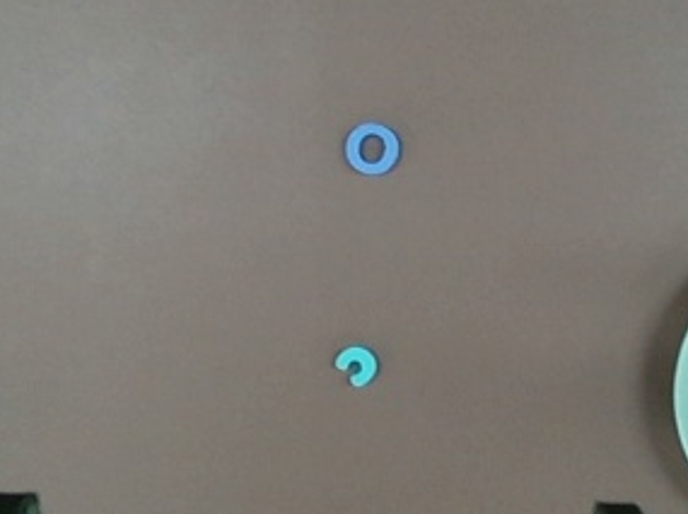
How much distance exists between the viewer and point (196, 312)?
2.005 feet

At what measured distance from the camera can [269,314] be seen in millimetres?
609

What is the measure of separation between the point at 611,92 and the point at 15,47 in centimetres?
38.3

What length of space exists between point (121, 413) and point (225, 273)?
0.374ft

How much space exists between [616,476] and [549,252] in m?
0.153

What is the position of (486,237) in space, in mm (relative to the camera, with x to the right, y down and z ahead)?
(91, -13, 598)

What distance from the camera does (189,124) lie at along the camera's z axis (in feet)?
1.966

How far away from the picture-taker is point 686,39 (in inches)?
22.82

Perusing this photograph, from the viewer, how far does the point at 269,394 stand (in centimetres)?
61.4

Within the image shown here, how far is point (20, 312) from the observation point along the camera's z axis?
24.27 inches

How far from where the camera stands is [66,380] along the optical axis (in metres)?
0.620

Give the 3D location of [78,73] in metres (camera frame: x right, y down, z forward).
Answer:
(-0.170, -0.118, 0.599)

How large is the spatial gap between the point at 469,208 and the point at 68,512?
32.8 centimetres

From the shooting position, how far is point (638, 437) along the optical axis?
0.606 meters

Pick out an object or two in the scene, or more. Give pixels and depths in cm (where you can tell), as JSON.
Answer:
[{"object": "teal-green curved letter", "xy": [358, 368], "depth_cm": 60.4}, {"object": "blue ring-shaped letter", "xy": [370, 150]}]
